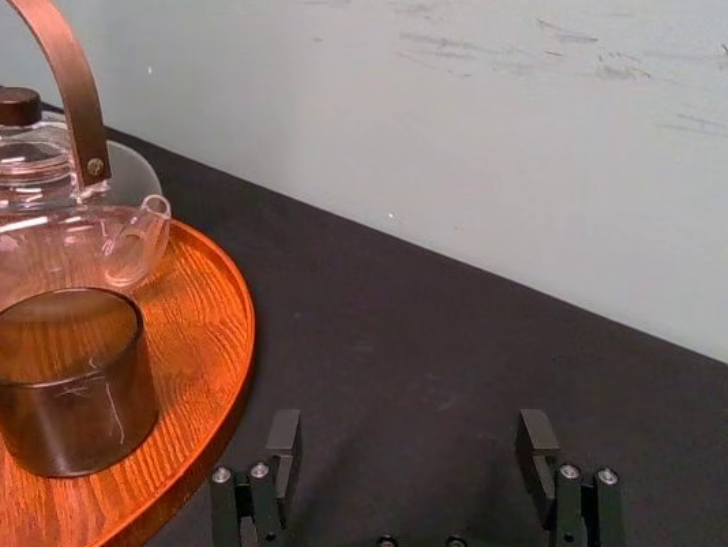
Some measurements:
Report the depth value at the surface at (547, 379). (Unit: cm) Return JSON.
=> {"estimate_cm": 32.7}
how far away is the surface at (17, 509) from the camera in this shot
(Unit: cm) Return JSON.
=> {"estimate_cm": 23.5}
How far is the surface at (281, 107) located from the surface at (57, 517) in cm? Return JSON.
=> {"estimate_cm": 34.4}
